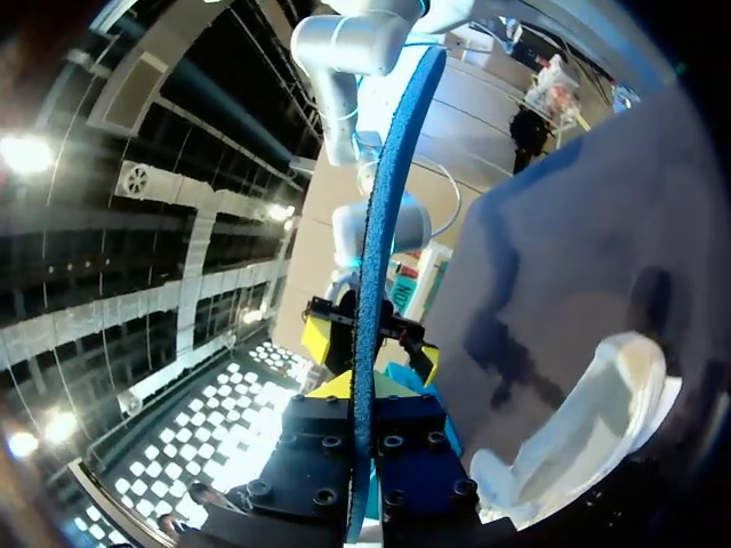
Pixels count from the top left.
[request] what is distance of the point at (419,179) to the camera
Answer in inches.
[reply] 78.2 in
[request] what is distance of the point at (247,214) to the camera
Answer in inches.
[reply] 242.4 in
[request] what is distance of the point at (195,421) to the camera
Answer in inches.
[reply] 179.6 in
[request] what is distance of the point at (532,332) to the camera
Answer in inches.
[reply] 12.6 in
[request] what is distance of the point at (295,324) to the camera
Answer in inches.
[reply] 103.4 in
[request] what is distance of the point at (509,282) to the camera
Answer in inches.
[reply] 17.7 in
